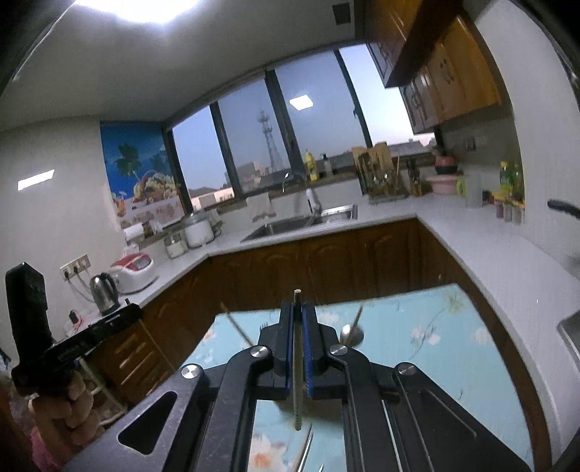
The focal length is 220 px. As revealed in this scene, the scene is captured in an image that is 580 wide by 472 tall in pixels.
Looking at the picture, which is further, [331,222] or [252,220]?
[252,220]

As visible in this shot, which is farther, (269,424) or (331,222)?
(331,222)

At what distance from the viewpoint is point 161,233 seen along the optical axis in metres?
1.766

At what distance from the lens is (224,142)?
6.535 ft

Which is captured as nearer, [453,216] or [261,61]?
[453,216]

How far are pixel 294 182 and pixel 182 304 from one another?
4.283ft

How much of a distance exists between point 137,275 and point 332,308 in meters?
1.136

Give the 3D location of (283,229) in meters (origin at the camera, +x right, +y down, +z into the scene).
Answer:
(-0.079, -0.140, 1.584)

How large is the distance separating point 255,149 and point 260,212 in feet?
2.058

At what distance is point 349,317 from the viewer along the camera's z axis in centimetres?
56.2

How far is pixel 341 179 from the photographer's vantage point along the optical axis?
1671mm

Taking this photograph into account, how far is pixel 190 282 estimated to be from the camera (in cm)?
138.8

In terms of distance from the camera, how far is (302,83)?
5.341 ft

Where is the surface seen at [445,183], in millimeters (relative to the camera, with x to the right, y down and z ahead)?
(1009, -436, 1204)

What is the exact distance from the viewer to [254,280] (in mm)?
1559

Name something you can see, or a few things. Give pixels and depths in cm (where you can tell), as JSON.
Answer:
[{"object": "kettle", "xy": [105, 291], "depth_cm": 89.8}, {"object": "metal spoon", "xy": [352, 332]}, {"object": "loose chopstick", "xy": [236, 327]}]

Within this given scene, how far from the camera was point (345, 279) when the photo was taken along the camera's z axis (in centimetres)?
137.3

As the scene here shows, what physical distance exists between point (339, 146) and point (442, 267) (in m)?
1.391
